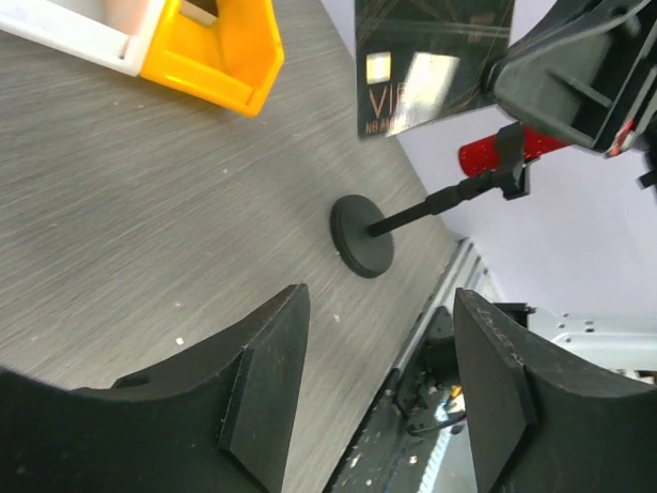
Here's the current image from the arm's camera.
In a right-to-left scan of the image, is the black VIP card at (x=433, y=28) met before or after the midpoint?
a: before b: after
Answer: a: before
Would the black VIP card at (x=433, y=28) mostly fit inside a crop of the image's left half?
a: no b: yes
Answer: a: no
